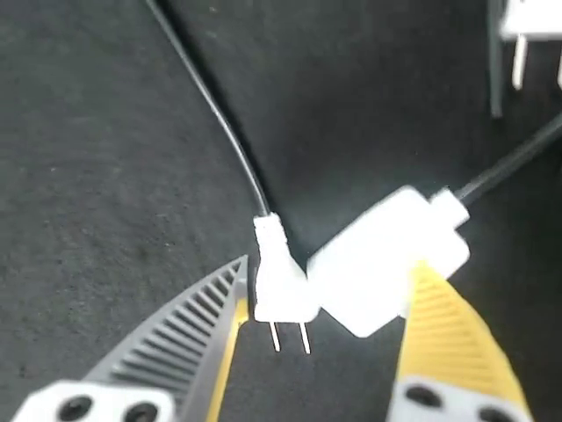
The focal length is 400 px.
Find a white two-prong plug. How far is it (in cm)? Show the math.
Position in the image: (285, 298)
Endpoints: (255, 283), (309, 283)
Size in pixels = 309 - 255 = 54 px
True size ≈ 2.0 cm
Distance from the camera = focal length * true size / size in pixels = 400 * 2.0 / 54 = 14.8 cm
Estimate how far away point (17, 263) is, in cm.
15.5
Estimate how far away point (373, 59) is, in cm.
12.6
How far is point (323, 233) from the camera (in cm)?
14.8
